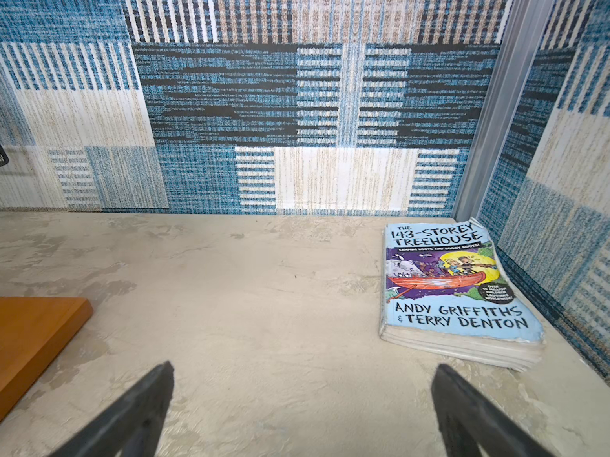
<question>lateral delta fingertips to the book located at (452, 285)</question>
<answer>right: 16.0 cm</answer>
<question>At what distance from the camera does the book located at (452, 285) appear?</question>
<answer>28.6 cm</answer>
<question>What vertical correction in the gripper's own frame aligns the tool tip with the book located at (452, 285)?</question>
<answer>down: 8.7 cm</answer>
